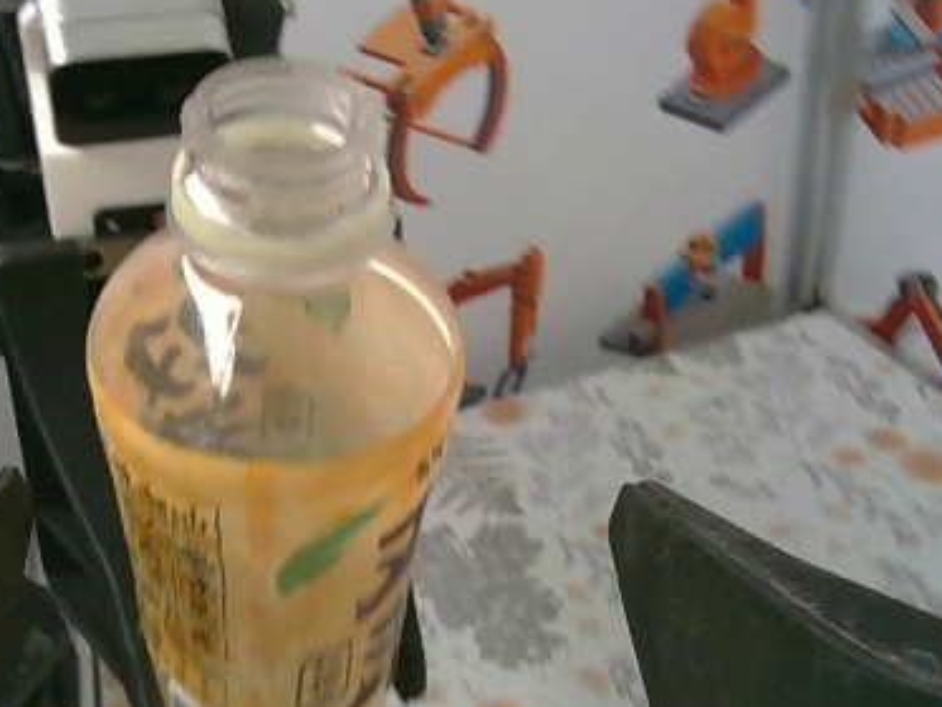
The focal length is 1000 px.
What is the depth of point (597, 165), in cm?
88.7
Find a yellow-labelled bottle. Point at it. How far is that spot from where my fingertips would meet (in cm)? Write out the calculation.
Where the fingertips would meet: at (319, 500), depth: about 14.9 cm
Yellow-labelled bottle: at (279, 357), depth: about 14.2 cm
Ahead = object depth - fingertip depth = 14.2 - 14.9 = -0.7 cm
Right of the fingertips: about -0.6 cm
Down from the fingertips: about -2.1 cm
Distance = sqrt(ahead^2 + right^2 + down^2) = sqrt((-0.7)^2 + (-0.6)^2 + (-2.1)^2) = 2.3 cm
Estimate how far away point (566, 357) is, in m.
0.987
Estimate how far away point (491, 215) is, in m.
0.887
